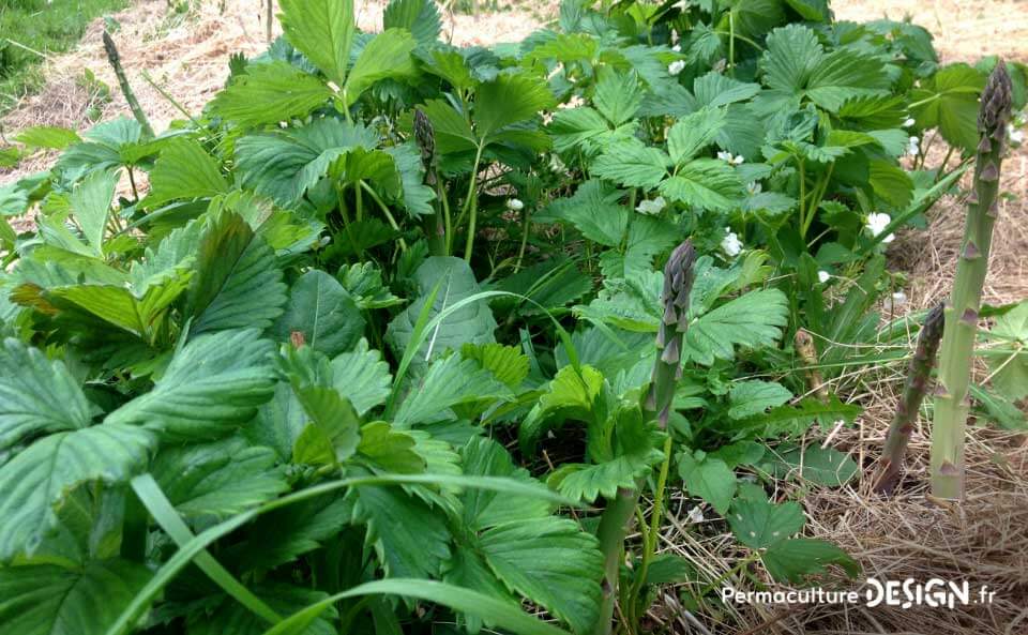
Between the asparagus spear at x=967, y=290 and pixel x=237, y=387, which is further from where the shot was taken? The asparagus spear at x=967, y=290.
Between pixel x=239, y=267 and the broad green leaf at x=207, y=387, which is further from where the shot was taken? Pixel x=239, y=267.
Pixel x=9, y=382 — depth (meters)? 0.331 m.
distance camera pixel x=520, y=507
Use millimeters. 404 mm.
